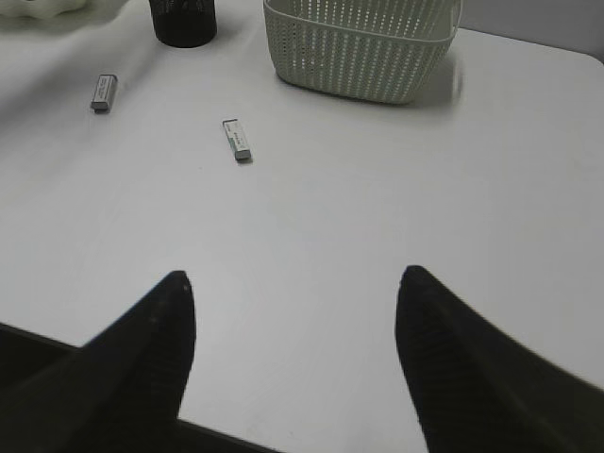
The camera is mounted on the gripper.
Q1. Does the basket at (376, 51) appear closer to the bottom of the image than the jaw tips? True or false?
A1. False.

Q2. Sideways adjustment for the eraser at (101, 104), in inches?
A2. Probably 7.8 in to the left.

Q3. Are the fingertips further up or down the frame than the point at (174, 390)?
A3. In the frame, the fingertips appear further up.

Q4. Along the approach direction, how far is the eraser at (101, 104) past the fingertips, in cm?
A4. 39.2 cm or so.

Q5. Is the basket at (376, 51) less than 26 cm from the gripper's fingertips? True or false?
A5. false

